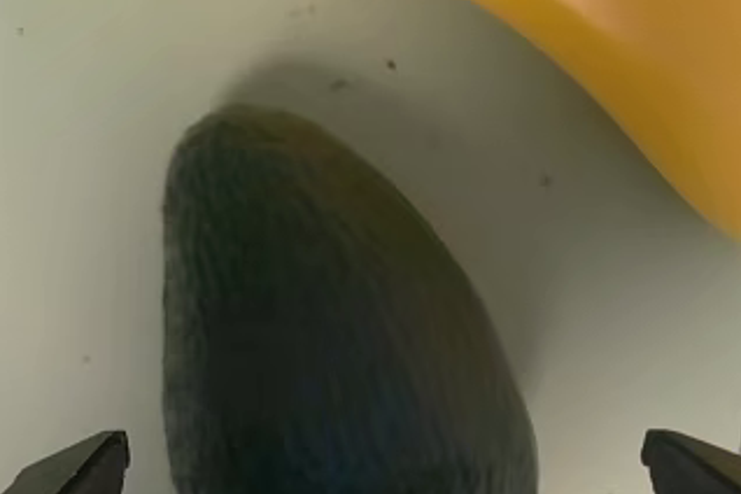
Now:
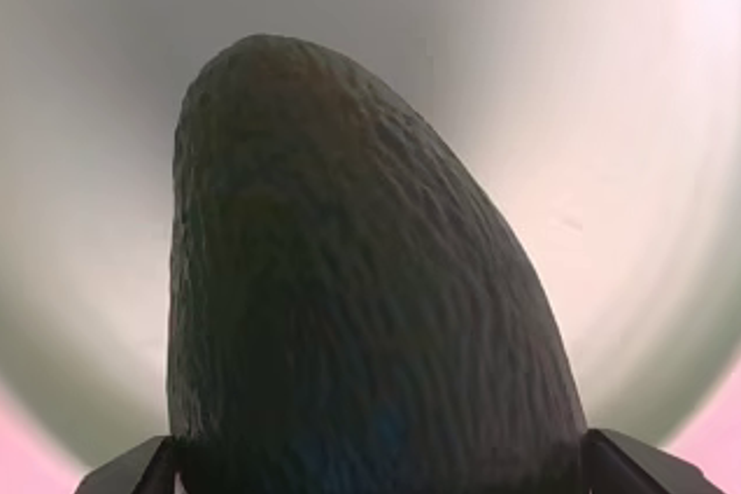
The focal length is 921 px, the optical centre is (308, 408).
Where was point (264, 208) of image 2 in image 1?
moved
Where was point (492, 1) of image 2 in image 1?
out of view
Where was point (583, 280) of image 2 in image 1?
out of view
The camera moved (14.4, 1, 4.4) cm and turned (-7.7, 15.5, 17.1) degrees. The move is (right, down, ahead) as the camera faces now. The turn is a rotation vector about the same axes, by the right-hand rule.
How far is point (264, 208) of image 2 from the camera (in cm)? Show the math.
In image 1: it moved, so can't triangulate
Depth by eye ≈ 11.6 cm
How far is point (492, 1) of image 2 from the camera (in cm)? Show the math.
In image 1: out of view, so can't triangulate
Depth by eye ≈ 18.0 cm
